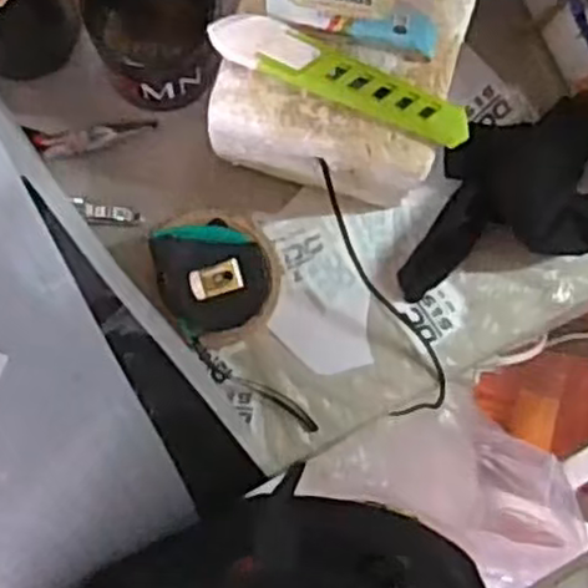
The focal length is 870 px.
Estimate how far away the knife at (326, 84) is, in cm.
51.1
